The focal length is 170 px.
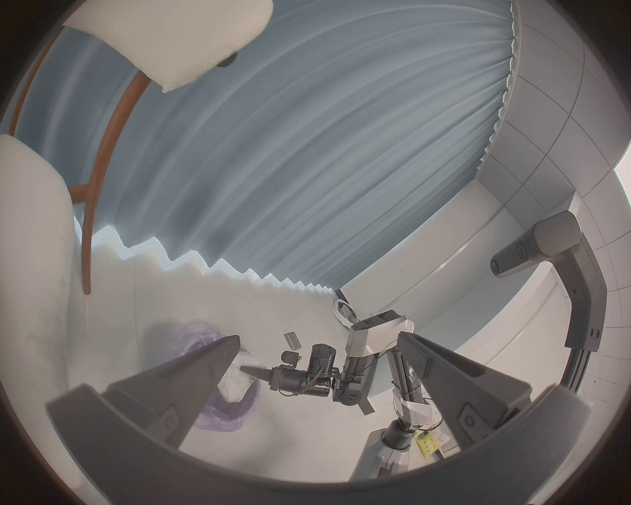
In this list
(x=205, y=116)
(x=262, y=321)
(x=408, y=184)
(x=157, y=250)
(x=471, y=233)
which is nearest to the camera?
(x=205, y=116)

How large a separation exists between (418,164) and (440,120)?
32.6cm

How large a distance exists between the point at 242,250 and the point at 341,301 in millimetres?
1568

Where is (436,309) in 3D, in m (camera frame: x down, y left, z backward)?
(0.719, -1.551, -1.821)

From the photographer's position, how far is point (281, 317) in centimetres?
105.9

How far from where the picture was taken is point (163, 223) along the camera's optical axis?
538mm

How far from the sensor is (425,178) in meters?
1.13

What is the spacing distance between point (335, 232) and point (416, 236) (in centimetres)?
148.6

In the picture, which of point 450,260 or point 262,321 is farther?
point 450,260

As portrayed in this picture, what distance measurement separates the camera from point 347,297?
2.28 meters

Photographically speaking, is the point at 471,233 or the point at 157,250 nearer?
the point at 157,250

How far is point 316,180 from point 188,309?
2.571 feet

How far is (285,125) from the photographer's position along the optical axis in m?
0.44

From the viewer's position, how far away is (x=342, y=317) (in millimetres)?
1798

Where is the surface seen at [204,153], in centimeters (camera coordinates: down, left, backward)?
(-31.0, 34.1, -42.9)

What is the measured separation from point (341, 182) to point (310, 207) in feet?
0.65

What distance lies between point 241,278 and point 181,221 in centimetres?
53.2

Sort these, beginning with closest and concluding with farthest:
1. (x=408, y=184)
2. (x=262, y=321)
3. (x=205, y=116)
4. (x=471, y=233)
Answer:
(x=205, y=116) < (x=262, y=321) < (x=408, y=184) < (x=471, y=233)

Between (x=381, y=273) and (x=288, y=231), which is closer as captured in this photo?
(x=288, y=231)

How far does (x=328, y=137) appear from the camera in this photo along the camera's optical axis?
1.922 ft

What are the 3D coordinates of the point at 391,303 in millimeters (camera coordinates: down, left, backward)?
(658, -1002, -2054)

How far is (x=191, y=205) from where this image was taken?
530mm

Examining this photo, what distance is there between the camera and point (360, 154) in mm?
724
